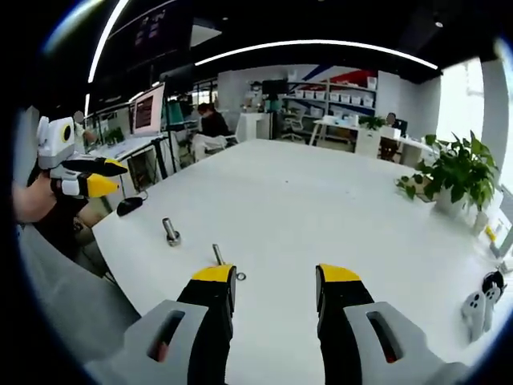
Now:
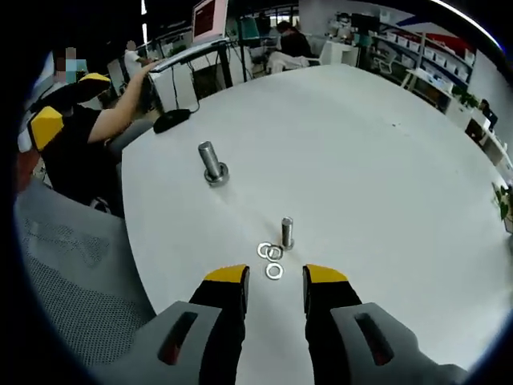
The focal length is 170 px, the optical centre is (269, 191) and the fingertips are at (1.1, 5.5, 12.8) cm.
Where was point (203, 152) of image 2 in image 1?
[165, 223]
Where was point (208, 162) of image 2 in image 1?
[168, 230]
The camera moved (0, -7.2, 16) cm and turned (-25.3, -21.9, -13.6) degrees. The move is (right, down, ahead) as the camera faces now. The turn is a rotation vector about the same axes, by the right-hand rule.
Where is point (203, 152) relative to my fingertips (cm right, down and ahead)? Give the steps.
In image 1: (165, 223)
Lens distortion: too large to triangulate
Estimated depth ≈ 19.4 cm
Right of the camera ≈ -8.1 cm
Down from the camera ≈ -4.8 cm
Offset = (right, down, depth) − fingertips = (-8.1, -4.8, 19.4) − (1.1, 5.5, 12.8) = (-9.2, -10.3, 6.6) cm
Between the fingers? no
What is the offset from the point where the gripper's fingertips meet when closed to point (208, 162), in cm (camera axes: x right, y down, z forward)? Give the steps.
In image 1: (168, 230)
Lens distortion: too large to triangulate
Estimated depth ≈ 20.8 cm
Right of the camera ≈ -8.1 cm
Down from the camera ≈ -3.8 cm
Offset = (right, down, depth) − fingertips = (-8.1, -3.8, 20.8) − (1.1, 5.5, 12.8) = (-9.2, -9.3, 8.0) cm
Between the fingers? no
